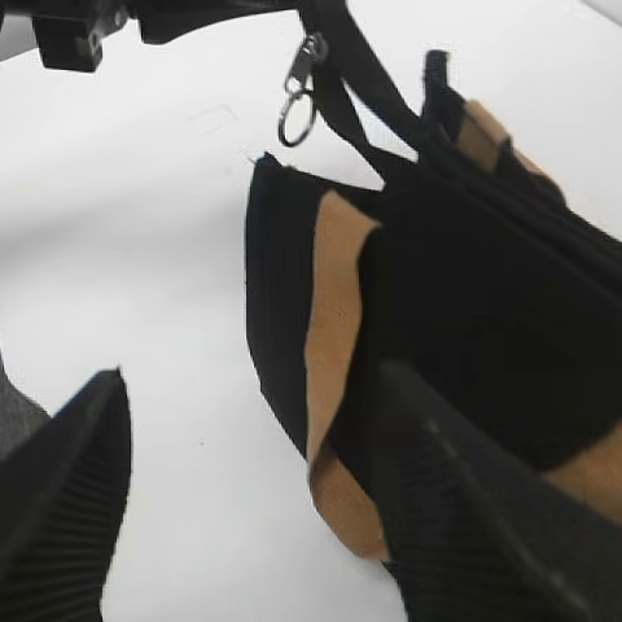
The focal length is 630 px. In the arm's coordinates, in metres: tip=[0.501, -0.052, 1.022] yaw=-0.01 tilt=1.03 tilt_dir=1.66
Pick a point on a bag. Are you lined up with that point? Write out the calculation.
Bag: at (515, 285)
Going straight down, the gripper lands at: (327, 611)
Offset right in the picture ≈ 0.076 m
Offset up in the picture ≈ 0.067 m
Picture right, in the arm's axes = (cos(yaw), sin(yaw)) = (cos(-0.01), sin(-0.01)) = (1.000, -0.010)
Picture up, in the arm's axes = (-sin(yaw), cos(yaw)) = (0.010, 1.000)
Move = offset right * picture right + offset up * picture up = 0.076 * (1.000, -0.010) + 0.067 * (0.010, 1.000) = (0.077, 0.066) m
New position = tip + move = (0.501, -0.052) + (0.077, 0.066) = (0.578, 0.014) m
Distance to move = sqrt(0.077^2 + 0.066^2) = 0.101 m
Lined up (within 0.02 m)? 0.101 >= 0.02, so no
